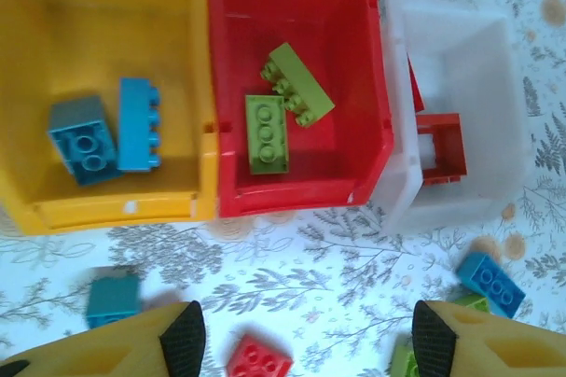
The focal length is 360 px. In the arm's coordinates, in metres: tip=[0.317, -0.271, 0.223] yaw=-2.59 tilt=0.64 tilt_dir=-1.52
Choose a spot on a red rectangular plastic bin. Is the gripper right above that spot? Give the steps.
Red rectangular plastic bin: at (298, 194)
Going straight down, the gripper lands at: (219, 254)
Gap right in the image ≈ 0.052 m
Gap up in the image ≈ 0.045 m
Image right, in the arm's axes = (cos(yaw), sin(yaw)) = (cos(-2.59), sin(-2.59)) = (-0.852, -0.524)
Image up, in the arm's axes = (-sin(yaw), cos(yaw)) = (0.524, -0.852)
Move = gap right × image right + gap up × image up = 0.052 × (-0.852, -0.524) + 0.045 × (0.524, -0.852) = (-0.021, -0.066) m
New position = tip + move = (0.317, -0.271) + (-0.021, -0.066) = (0.296, -0.337) m
Length of the move = √((-0.021)² + (-0.066)²) = 0.069 m
Lined up (within 0.02 m)? 0.069 ≥ 0.02, so no
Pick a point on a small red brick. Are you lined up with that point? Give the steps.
Small red brick: at (259, 365)
Going straight down, the gripper lands at: (219, 254)
Gap right in the image ≈ 0.028 m
Gap up in the image ≈ -0.083 m
Image right, in the arm's axes = (cos(yaw), sin(yaw)) = (cos(-2.59), sin(-2.59)) = (-0.852, -0.524)
Image up, in the arm's axes = (-sin(yaw), cos(yaw)) = (0.524, -0.852)
Move = gap right × image right + gap up × image up = 0.028 × (-0.852, -0.524) + (-0.083) × (0.524, -0.852) = (-0.067, 0.056) m
New position = tip + move = (0.317, -0.271) + (-0.067, 0.056) = (0.250, -0.215) m
Length of the move = √((-0.067)² + 0.056²) = 0.087 m
Lined up (within 0.02 m)? 0.087 ≥ 0.02, so no
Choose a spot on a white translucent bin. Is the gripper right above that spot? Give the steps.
White translucent bin: at (448, 217)
Going straight down, the gripper lands at: (219, 254)
Gap right in the image ≈ 0.191 m
Gap up in the image ≈ 0.026 m
Image right, in the arm's axes = (cos(yaw), sin(yaw)) = (cos(-2.59), sin(-2.59)) = (-0.852, -0.524)
Image up, in the arm's axes = (-sin(yaw), cos(yaw)) = (0.524, -0.852)
Move = gap right × image right + gap up × image up = 0.191 × (-0.852, -0.524) + 0.026 × (0.524, -0.852) = (-0.149, -0.122) m
New position = tip + move = (0.317, -0.271) + (-0.149, -0.122) = (0.168, -0.393) m
Length of the move = √((-0.149)² + (-0.122)²) = 0.193 m
Lined up (within 0.02 m)? 0.193 ≥ 0.02, so no
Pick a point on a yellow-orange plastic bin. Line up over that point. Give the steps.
Yellow-orange plastic bin: at (112, 208)
Going straight down, the gripper lands at: (219, 254)
Gap right in the image ≈ -0.072 m
Gap up in the image ≈ 0.035 m
Image right, in the arm's axes = (cos(yaw), sin(yaw)) = (cos(-2.59), sin(-2.59)) = (-0.852, -0.524)
Image up, in the arm's axes = (-sin(yaw), cos(yaw)) = (0.524, -0.852)
Move = gap right × image right + gap up × image up = -0.072 × (-0.852, -0.524) + 0.035 × (0.524, -0.852) = (0.080, 0.008) m
New position = tip + move = (0.317, -0.271) + (0.080, 0.008) = (0.397, -0.263) m
Length of the move = √(0.080² + 0.008²) = 0.080 m
Lined up to begin with (within 0.02 m)? 0.080 ≥ 0.02, so no
